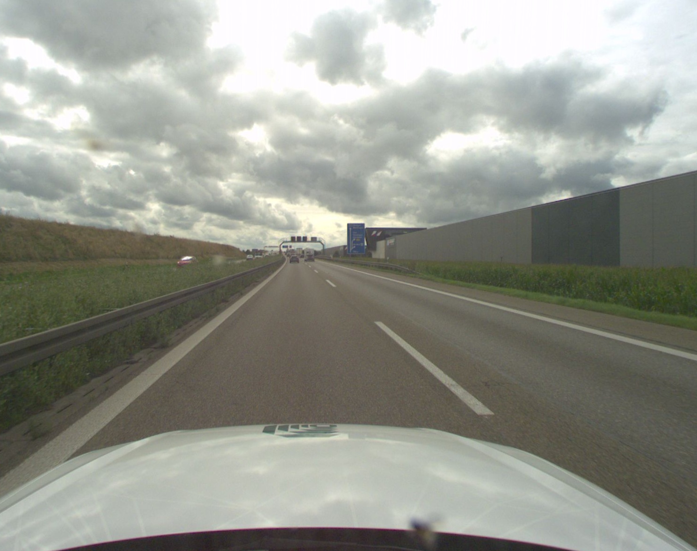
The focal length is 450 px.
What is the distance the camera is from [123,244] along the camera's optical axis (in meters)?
61.2

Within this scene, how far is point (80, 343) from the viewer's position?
538cm

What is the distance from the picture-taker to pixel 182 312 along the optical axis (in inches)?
389

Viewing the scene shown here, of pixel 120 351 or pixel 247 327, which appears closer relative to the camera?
pixel 120 351

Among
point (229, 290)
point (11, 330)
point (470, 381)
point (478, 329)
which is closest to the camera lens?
point (11, 330)

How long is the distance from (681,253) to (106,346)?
8484 centimetres

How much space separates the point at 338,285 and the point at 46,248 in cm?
3325

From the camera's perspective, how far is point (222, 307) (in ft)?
43.8

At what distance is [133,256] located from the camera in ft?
196

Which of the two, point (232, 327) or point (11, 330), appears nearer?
point (11, 330)

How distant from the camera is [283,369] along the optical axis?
612 cm

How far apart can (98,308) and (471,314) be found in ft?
28.3

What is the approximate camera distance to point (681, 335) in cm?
915

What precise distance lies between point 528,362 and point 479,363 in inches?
27.5

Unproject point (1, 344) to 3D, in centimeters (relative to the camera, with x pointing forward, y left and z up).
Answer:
(384, 320, -63)

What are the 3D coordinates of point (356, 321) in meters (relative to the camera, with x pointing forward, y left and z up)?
(10.39, -0.10, -1.01)

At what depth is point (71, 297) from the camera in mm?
5833

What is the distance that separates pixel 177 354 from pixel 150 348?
2.92 ft

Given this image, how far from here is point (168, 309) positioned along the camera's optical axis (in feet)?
29.9

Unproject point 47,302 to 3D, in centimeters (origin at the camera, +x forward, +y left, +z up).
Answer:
(545, 391, -35)

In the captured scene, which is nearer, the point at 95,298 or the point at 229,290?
the point at 95,298

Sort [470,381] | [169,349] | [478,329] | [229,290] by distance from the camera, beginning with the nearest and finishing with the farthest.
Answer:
[470,381], [169,349], [478,329], [229,290]

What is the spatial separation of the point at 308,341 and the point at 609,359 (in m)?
4.51
